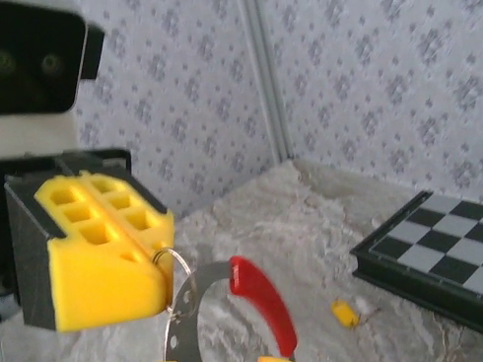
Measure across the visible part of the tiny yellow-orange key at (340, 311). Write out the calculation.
Real span: about 4.2 cm
Edge pixels: (332, 303), (355, 325)
Span in the image = sqrt((355 - 332)^2 + (325 - 303)^2) = 32 px
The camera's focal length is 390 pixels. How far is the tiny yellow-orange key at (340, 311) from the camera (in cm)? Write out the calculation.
Depth = focal length * real span / span in the image = 390 * 4.2 / 32 = 51.2 cm
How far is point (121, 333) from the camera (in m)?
0.584
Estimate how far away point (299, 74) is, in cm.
80.6
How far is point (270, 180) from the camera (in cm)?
86.0
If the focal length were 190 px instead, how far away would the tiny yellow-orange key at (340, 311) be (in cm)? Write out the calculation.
Depth = focal length * real span / span in the image = 190 * 4.2 / 32 = 24.9 cm
